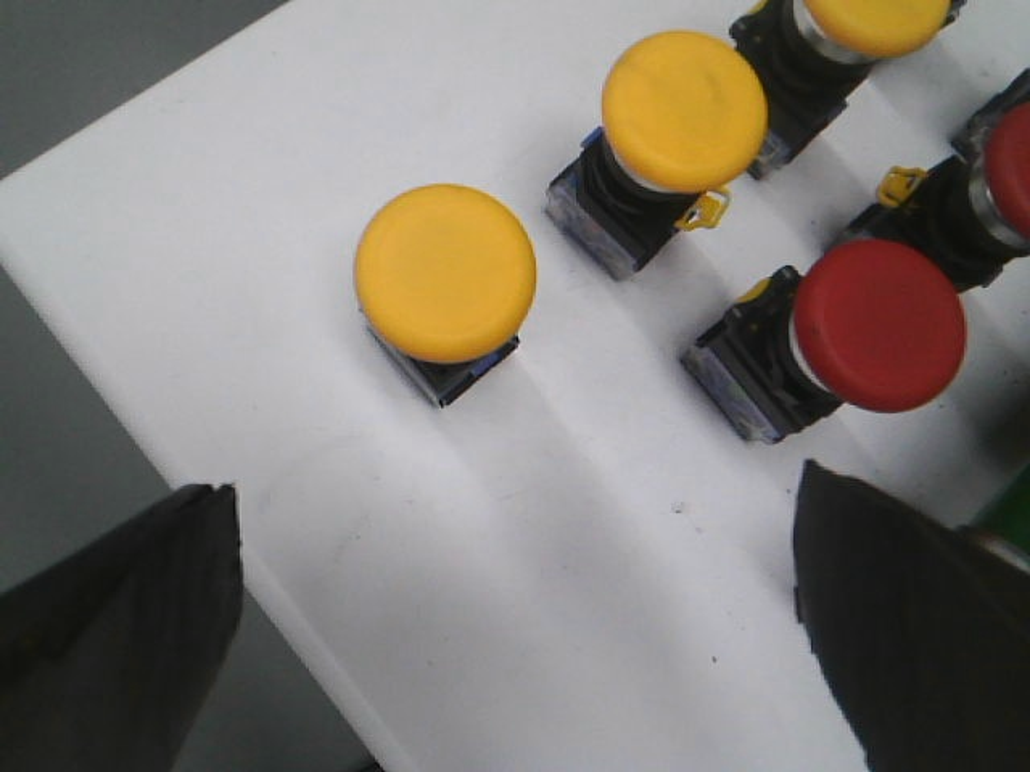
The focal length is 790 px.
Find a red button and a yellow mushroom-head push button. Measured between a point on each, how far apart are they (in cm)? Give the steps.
Red button: pixel (877, 312), depth: about 17.3 cm
Yellow mushroom-head push button: pixel (684, 116), depth: about 17.6 cm
Difference across the image: about 6.0 cm
Depth difference = 17.6 - 17.3 = 0.3 cm
Straight-line distance = sqrt(difference across the image^2 + depth difference^2) = sqrt(6.0^2 + 0.3^2) = 6.0 cm
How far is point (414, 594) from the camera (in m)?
0.221
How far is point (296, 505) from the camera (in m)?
0.221
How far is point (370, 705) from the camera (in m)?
0.214
